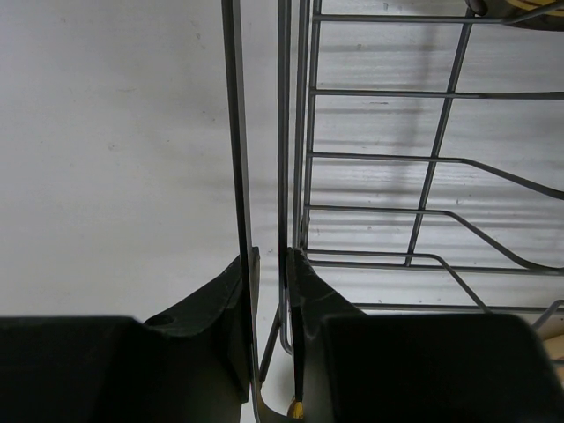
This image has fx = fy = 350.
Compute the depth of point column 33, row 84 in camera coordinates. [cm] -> The depth is 18.4 cm.
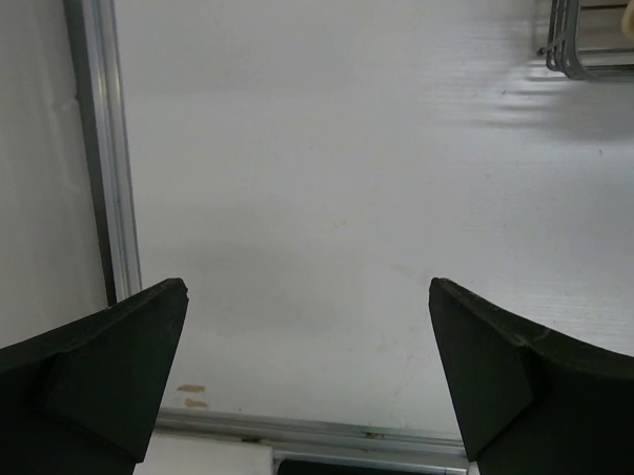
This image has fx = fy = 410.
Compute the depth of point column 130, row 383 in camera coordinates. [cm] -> The depth is 11.0 cm.
